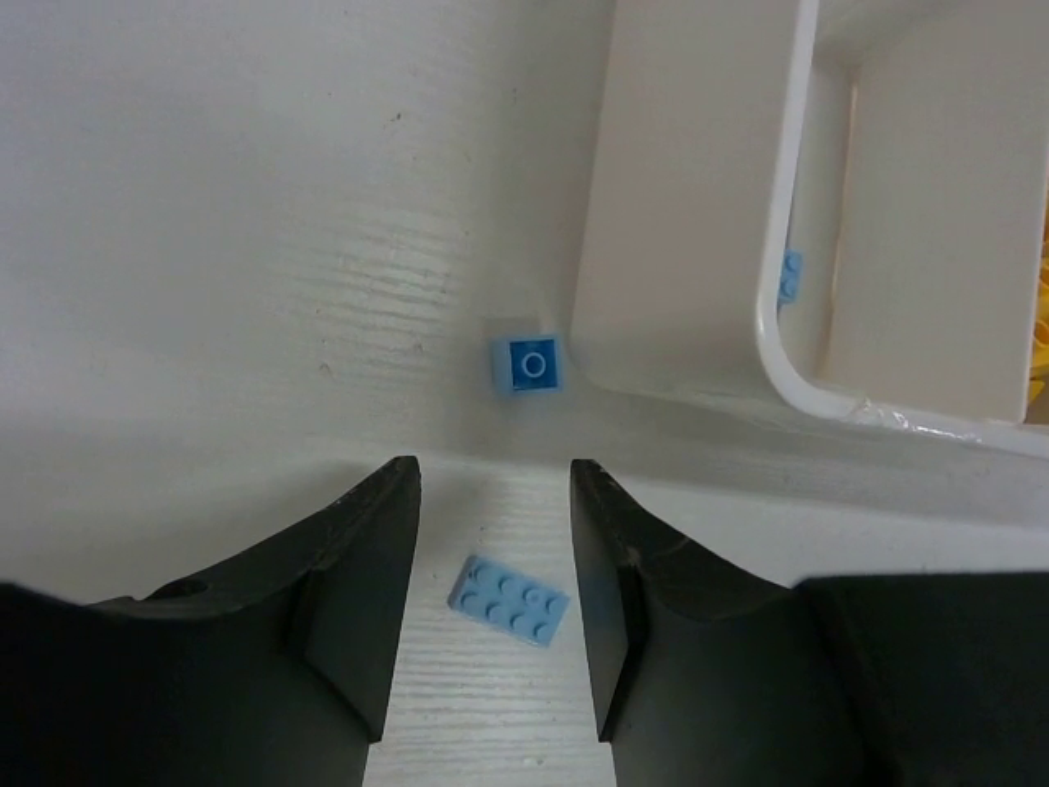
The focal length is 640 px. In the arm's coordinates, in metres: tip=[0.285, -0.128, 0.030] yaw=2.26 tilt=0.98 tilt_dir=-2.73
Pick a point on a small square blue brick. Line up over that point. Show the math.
Small square blue brick: pixel (530, 364)
Going straight down, the gripper lands at: (471, 466)
Gap right in the picture ≈ 0.014 m
Gap up in the picture ≈ 0.027 m
Picture right, in the arm's axes = (cos(yaw), sin(yaw)) = (cos(2.26), sin(2.26)) = (-0.636, 0.772)
Picture up, in the arm's axes = (-sin(yaw), cos(yaw)) = (-0.772, -0.636)
Move = gap right × picture right + gap up × picture up = 0.014 × (-0.636, 0.772) + 0.027 × (-0.772, -0.636) = (-0.030, -0.006) m
Target = tip + move = (0.285, -0.128) + (-0.030, -0.006) = (0.255, -0.134) m
Length of the move = √((-0.030)² + (-0.006)²) = 0.031 m
Lined up to begin with (within 0.02 m)? 0.031 ≥ 0.02, so no
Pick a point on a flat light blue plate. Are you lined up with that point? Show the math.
Flat light blue plate: pixel (512, 597)
Going straight down, the gripper lands at: (471, 466)
Gap right in the picture ≈ 0.011 m
Gap up in the picture ≈ -0.037 m
Picture right, in the arm's axes = (cos(yaw), sin(yaw)) = (cos(2.26), sin(2.26)) = (-0.636, 0.772)
Picture up, in the arm's axes = (-sin(yaw), cos(yaw)) = (-0.772, -0.636)
Move = gap right × picture right + gap up × picture up = 0.011 × (-0.636, 0.772) + (-0.037) × (-0.772, -0.636) = (0.022, 0.032) m
Target = tip + move = (0.285, -0.128) + (0.022, 0.032) = (0.307, -0.096) m
Length of the move = √(0.022² + 0.032²) = 0.039 m
Lined up (within 0.02 m)? 0.039 ≥ 0.02, so no
